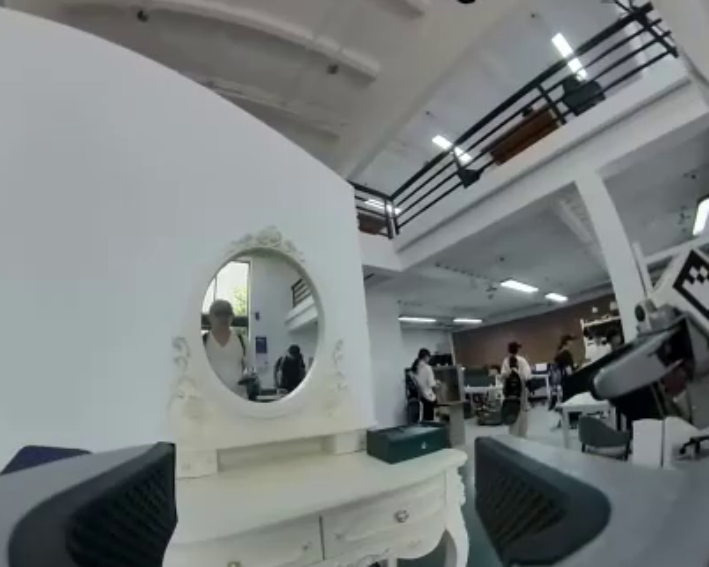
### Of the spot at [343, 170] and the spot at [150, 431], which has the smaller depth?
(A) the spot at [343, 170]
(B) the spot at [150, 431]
B

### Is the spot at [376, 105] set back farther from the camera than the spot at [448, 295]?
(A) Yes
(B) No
B

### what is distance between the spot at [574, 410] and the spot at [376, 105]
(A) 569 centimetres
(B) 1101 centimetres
A

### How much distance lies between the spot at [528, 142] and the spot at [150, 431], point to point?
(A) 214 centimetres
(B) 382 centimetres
B

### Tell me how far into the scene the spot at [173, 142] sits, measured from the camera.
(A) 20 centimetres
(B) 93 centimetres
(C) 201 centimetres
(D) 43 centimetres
B

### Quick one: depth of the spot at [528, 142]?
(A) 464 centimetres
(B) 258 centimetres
B

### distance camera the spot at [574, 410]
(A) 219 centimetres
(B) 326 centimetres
A

